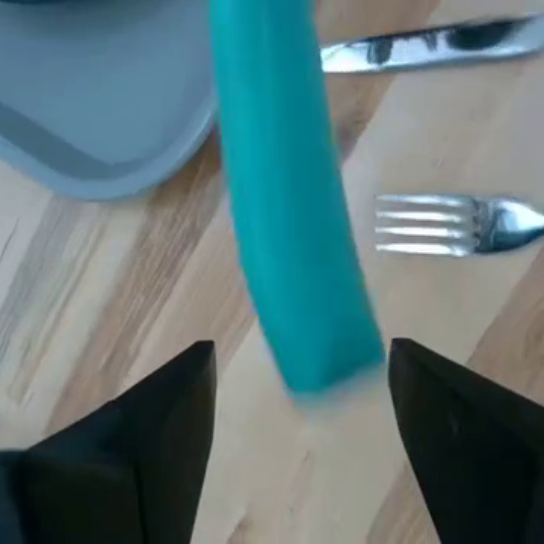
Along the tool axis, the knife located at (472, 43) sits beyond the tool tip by thirteen centimetres.
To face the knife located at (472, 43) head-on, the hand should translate eight centimetres right and eight centimetres up.
